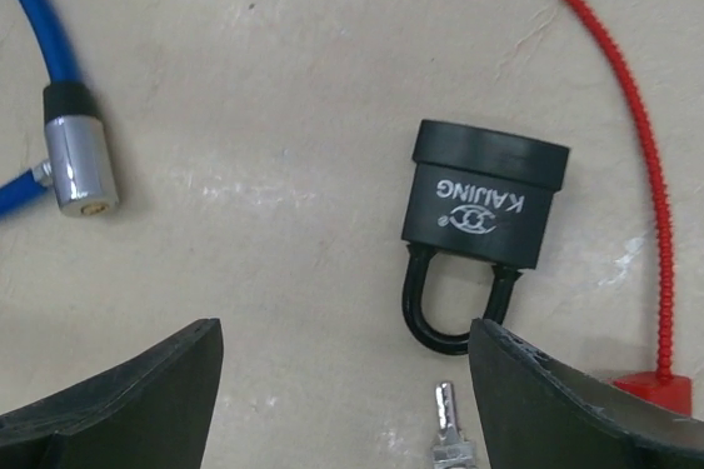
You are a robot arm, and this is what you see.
Input: how far in front of the tool tip is the black padlock at column 489, row 176, along the approach
Report lengths in cm.
Output: 7.2 centimeters
Input: Could you work out how far sideways the hand needs to shift to line up with the black padlock at column 489, row 176 in cm?
Output: 5.3 centimeters to the right
